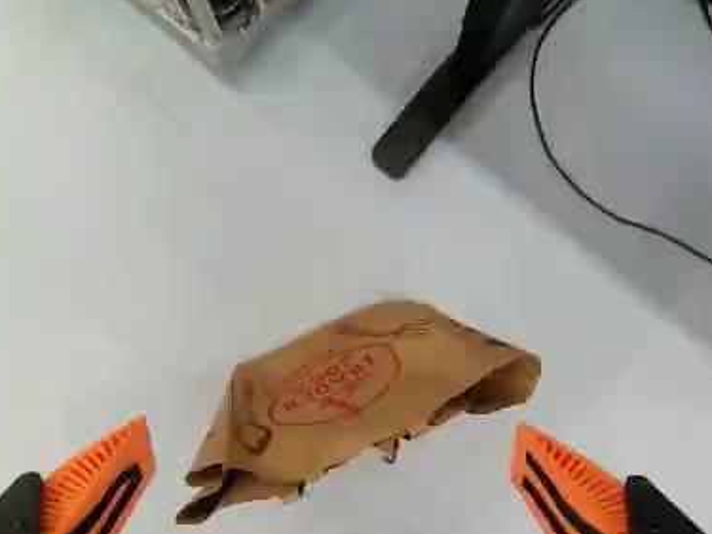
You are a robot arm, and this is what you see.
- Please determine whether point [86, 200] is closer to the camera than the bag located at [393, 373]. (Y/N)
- N
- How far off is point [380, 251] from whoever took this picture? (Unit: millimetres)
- 765mm
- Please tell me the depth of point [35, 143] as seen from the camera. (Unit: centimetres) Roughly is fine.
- 79cm
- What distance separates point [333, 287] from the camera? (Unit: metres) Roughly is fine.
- 0.75m
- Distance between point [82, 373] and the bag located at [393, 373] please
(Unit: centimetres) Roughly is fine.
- 54cm
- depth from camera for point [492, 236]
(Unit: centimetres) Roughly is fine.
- 77cm
